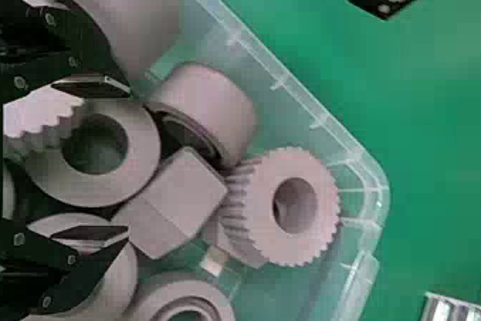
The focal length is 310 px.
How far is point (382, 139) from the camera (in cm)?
50.4
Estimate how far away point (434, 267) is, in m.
0.525
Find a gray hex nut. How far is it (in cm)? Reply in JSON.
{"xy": [165, 215], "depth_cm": 22.7}
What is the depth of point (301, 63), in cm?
44.7
